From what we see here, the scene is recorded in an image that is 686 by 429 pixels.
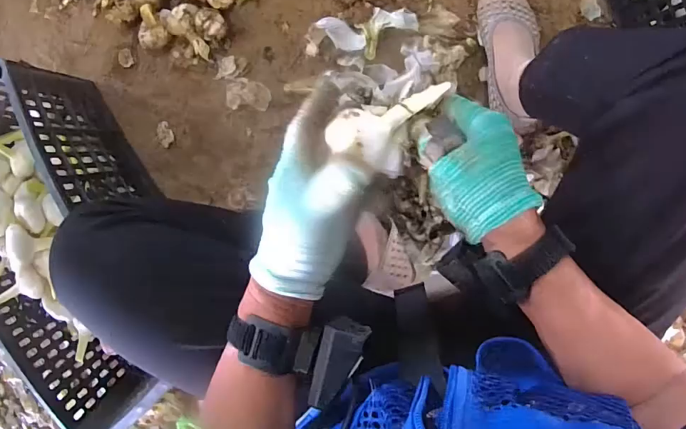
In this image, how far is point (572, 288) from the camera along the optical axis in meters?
0.247

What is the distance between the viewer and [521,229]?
254 millimetres

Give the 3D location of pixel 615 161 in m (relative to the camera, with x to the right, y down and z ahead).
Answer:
(0.196, -0.034, 0.272)

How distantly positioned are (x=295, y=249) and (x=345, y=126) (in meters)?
0.086

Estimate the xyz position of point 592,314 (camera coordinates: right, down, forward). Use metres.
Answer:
(0.155, 0.070, 0.245)

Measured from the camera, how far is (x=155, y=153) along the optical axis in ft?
2.059

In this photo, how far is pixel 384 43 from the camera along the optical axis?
23.22 inches

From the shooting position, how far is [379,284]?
51.3 cm

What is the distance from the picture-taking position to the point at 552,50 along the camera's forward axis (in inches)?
17.01

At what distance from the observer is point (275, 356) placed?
0.284 metres

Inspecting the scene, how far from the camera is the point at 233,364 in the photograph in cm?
28.8

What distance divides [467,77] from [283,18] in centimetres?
28.4

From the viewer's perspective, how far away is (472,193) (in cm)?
25.0

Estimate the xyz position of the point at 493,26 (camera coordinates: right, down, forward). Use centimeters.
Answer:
(19.7, -25.1, 52.3)

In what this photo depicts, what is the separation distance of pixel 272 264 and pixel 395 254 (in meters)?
0.276
